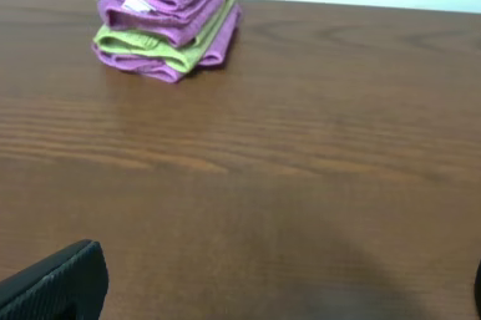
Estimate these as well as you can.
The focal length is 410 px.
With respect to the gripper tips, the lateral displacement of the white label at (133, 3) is 14 centimeters to the left.
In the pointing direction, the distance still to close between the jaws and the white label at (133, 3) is 30 centimeters.
